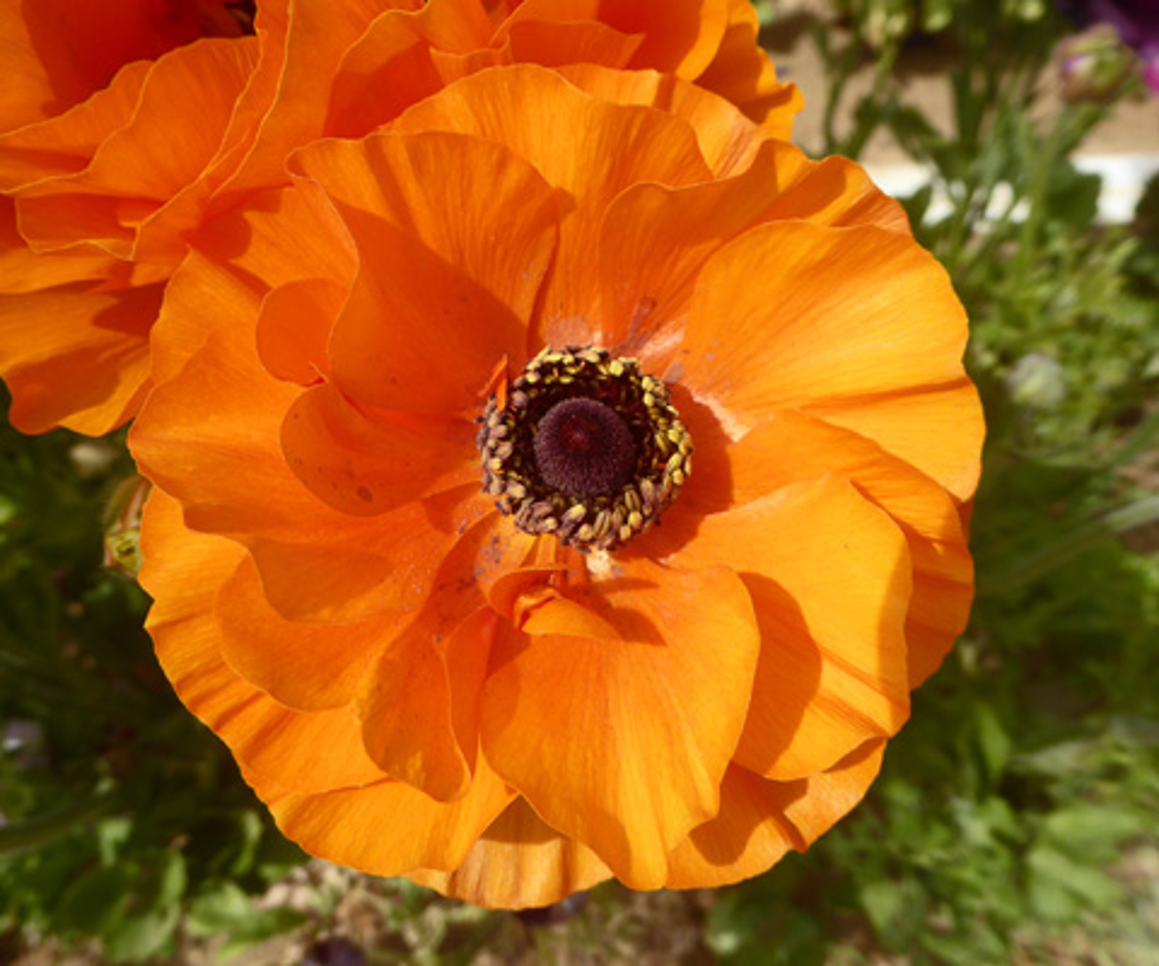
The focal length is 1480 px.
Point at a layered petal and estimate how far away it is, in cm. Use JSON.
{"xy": [626, 713], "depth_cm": 15.4}
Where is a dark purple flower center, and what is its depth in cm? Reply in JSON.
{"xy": [585, 450], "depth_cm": 16.7}
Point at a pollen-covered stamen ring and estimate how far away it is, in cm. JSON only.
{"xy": [585, 447], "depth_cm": 16.7}
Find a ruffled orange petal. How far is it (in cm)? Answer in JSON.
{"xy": [266, 486], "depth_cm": 14.7}
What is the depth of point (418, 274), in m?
0.156
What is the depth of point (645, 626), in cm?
16.2
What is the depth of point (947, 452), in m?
0.153
